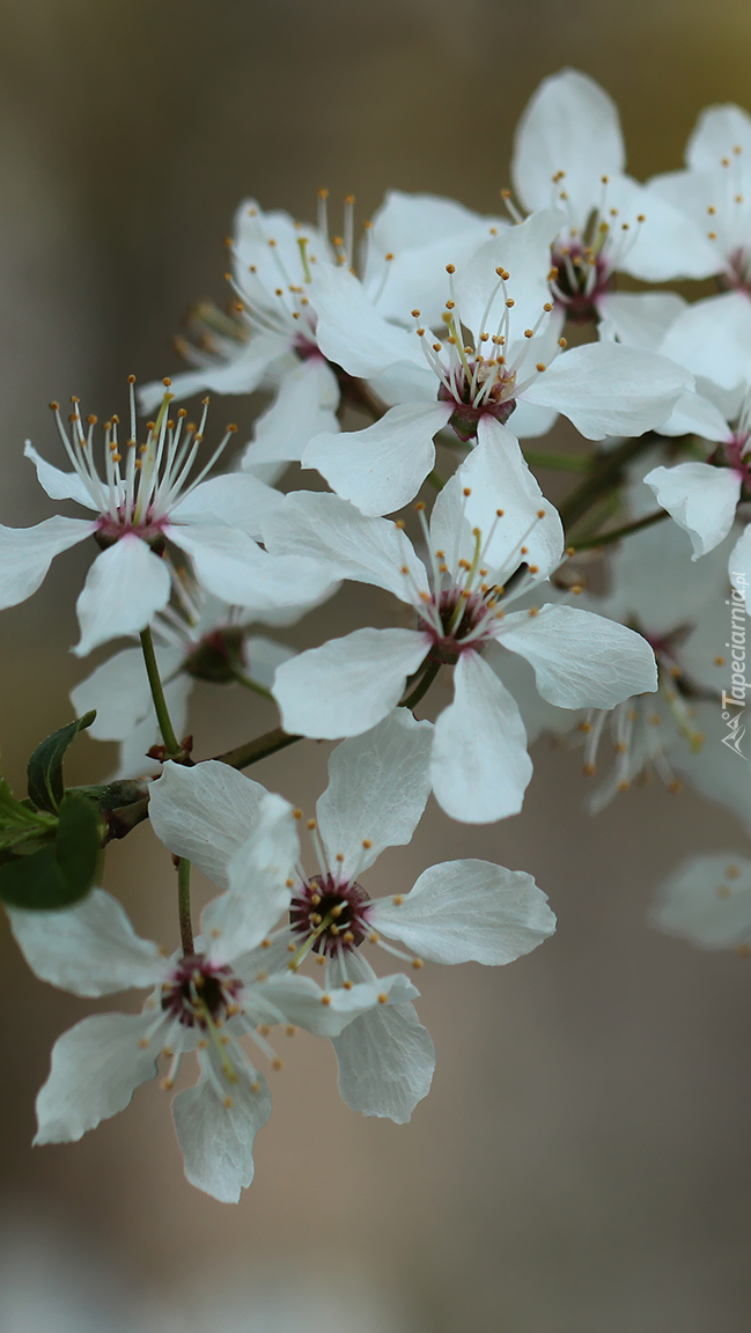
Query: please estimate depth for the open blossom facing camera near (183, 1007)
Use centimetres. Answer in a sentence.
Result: The camera is 8.5 centimetres from the open blossom facing camera near (183, 1007).
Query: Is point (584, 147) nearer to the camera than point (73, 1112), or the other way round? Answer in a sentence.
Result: Point (73, 1112) is in front.
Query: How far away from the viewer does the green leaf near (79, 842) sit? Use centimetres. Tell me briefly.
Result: Maybe 7.9 centimetres.
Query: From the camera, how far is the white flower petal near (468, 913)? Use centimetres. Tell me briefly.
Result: About 9.0 centimetres from the camera.
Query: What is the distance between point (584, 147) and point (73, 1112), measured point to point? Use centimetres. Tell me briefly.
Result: ~8.3 centimetres
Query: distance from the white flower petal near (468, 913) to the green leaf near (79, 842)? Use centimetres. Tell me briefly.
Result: ~2.5 centimetres
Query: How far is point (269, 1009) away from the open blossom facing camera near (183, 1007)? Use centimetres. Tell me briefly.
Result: 0.6 centimetres or so.
